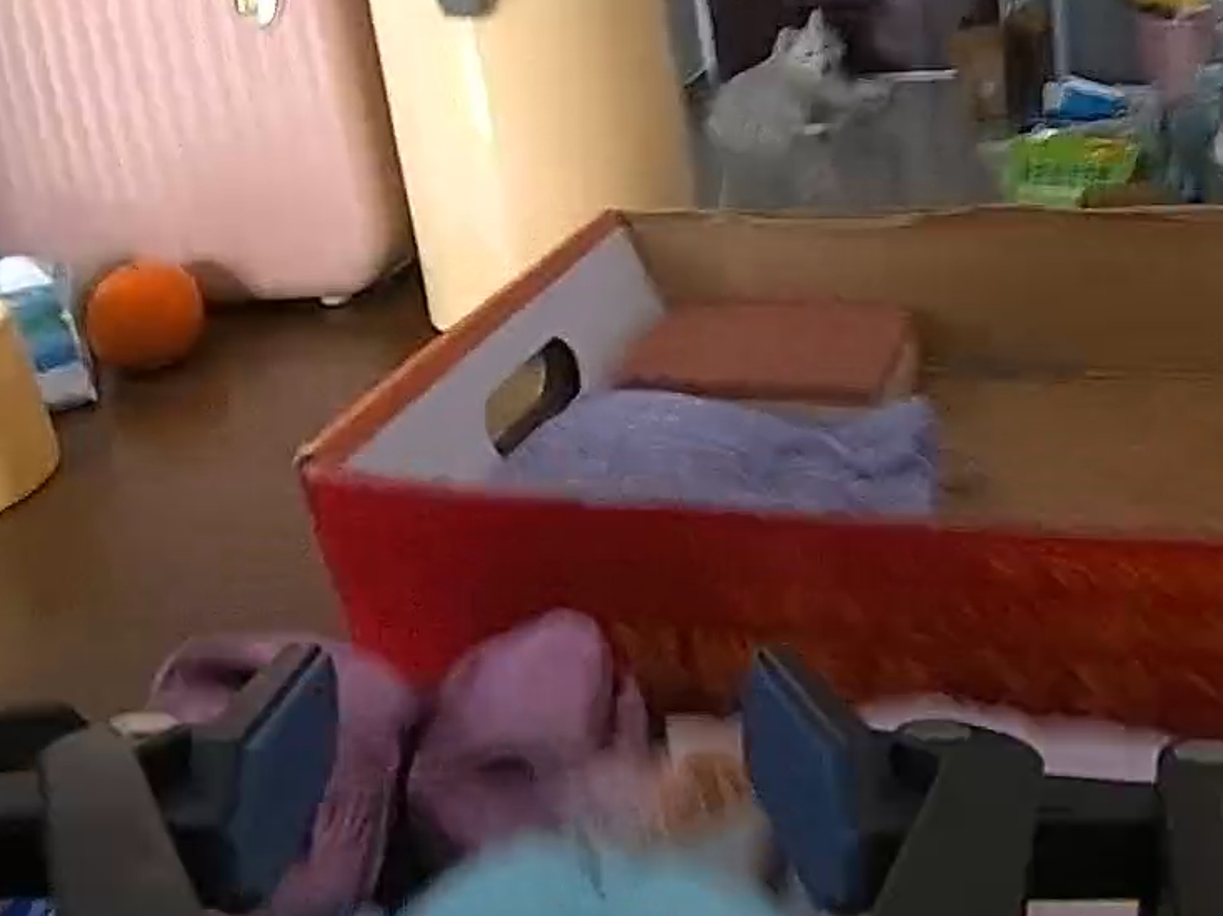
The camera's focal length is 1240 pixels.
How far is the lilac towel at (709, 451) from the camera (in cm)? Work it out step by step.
Physical span: about 13.0 cm
Opposite edges: (522, 444), (938, 460)
Apparent span = sqrt((938 - 522)^2 + (460 - 444)^2) = 416 px
Distance = focal length * physical span / apparent span = 1240 * 13.0 / 416 = 38.8 cm
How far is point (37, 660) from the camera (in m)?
0.387
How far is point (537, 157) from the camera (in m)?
0.536
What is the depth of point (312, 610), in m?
0.393
